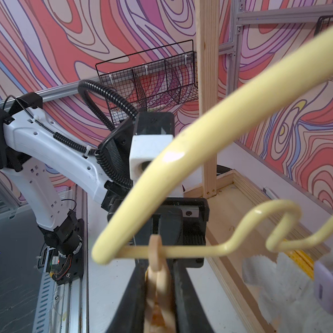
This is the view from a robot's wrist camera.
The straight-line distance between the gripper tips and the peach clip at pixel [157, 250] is 0.021 m.
